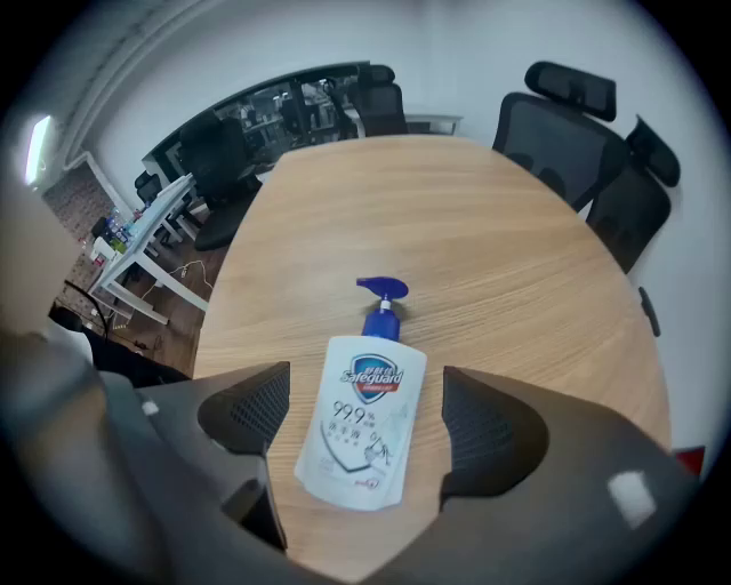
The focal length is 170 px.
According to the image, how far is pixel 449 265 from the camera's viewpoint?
6.70 inches

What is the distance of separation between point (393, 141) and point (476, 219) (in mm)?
453

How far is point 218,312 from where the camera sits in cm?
16.9

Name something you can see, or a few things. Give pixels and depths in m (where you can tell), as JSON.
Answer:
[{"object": "white bottle", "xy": [363, 433]}, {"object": "printed label", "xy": [371, 378]}, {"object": "blue pump", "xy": [383, 301], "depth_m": 0.140}]

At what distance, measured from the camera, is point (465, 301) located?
5.77 inches

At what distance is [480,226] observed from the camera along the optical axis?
0.653ft

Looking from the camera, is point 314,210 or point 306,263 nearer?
point 306,263

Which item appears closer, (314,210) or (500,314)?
(500,314)

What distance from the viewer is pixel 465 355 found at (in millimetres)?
122

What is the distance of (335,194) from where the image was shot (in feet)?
0.901

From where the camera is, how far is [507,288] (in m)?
0.146

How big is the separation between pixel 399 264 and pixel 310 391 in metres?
0.143

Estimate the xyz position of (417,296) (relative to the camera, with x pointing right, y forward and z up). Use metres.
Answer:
(0.048, 0.155, -0.006)

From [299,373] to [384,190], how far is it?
11.33 inches

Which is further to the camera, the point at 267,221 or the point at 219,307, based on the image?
the point at 267,221

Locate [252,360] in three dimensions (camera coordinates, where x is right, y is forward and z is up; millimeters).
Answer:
(-103, 135, -64)

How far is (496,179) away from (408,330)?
0.386 metres

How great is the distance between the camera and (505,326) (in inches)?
4.97
